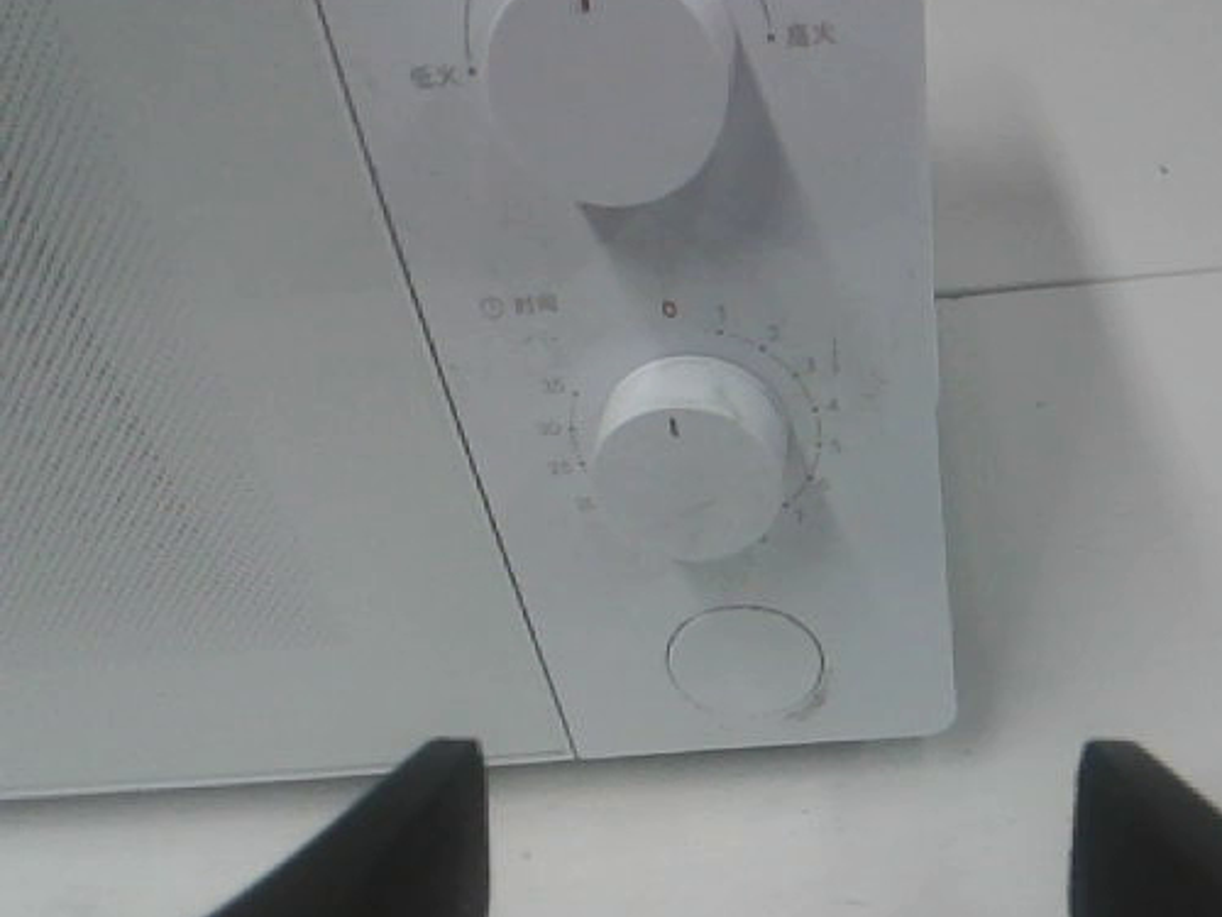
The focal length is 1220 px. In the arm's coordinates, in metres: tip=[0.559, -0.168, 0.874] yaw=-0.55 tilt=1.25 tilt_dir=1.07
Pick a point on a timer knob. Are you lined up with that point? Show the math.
Timer knob: pixel (690, 451)
Where the gripper would land if it went straight down: below the picture
Gap right in the picture ~ -0.020 m
Gap up in the picture ~ 0.103 m
Picture right, in the arm's axes = (cos(yaw), sin(yaw)) = (cos(-0.55), sin(-0.55)) = (0.853, -0.523)
Picture up, in the arm's axes = (-sin(yaw), cos(yaw)) = (0.523, 0.853)
Move = gap right * picture right + gap up * picture up = -0.020 * (0.853, -0.523) + 0.103 * (0.523, 0.853) = (0.037, 0.098) m
Goal = tip + move = (0.559, -0.168) + (0.037, 0.098) = (0.596, -0.070) m
Length of the move = sqrt(0.037**2 + 0.098**2) = 0.105 m
Lined up (within 0.02 m)? 0.105 >= 0.02, so no
